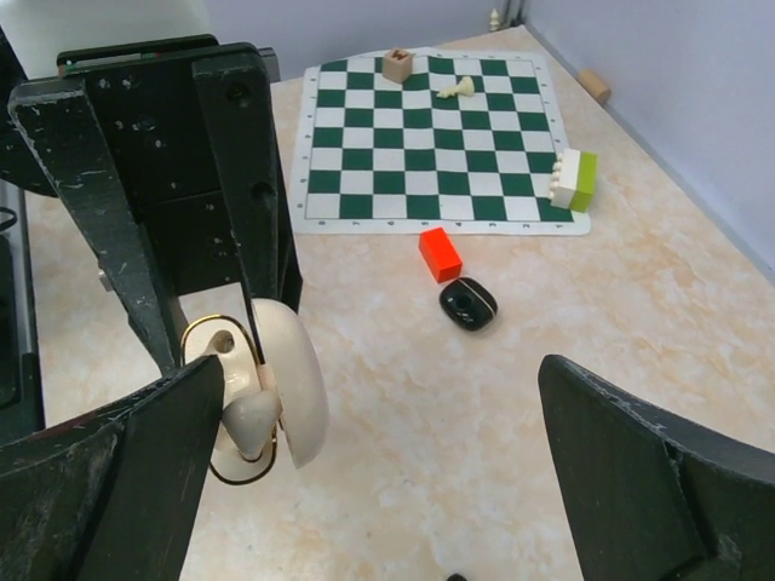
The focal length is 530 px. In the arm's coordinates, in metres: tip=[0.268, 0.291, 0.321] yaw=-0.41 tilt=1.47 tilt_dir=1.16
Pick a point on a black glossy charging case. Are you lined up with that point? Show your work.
Black glossy charging case: pixel (468, 304)
Where the gripper would land if lowered vertically: (363, 545)
Gap right in the image ≈ 0.091 m
Gap up in the image ≈ 0.205 m
Image right, in the arm's axes = (cos(yaw), sin(yaw)) = (cos(-0.41), sin(-0.41)) = (0.917, -0.399)
Image up, in the arm's axes = (-sin(yaw), cos(yaw)) = (0.399, 0.917)
Move = gap right × image right + gap up × image up = 0.091 × (0.917, -0.399) + 0.205 × (0.399, 0.917) = (0.165, 0.152) m
New position = tip + move = (0.268, 0.291) + (0.165, 0.152) = (0.433, 0.443) m
Distance to move = √(0.165² + 0.152²) = 0.224 m
Lined up (within 0.02 m)? 0.224 ≥ 0.02, so no
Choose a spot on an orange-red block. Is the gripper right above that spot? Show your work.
Orange-red block: pixel (441, 254)
Where the gripper would land if lowered vertically: (363, 545)
Gap right in the image ≈ 0.067 m
Gap up in the image ≈ 0.260 m
Image right, in the arm's axes = (cos(yaw), sin(yaw)) = (cos(-0.41), sin(-0.41)) = (0.917, -0.399)
Image up, in the arm's axes = (-sin(yaw), cos(yaw)) = (0.399, 0.917)
Move = gap right × image right + gap up × image up = 0.067 × (0.917, -0.399) + 0.260 × (0.399, 0.917) = (0.165, 0.212) m
New position = tip + move = (0.268, 0.291) + (0.165, 0.212) = (0.433, 0.503) m
Distance to move = √(0.165² + 0.212²) = 0.269 m
Lined up (within 0.02 m)? 0.269 ≥ 0.02, so no
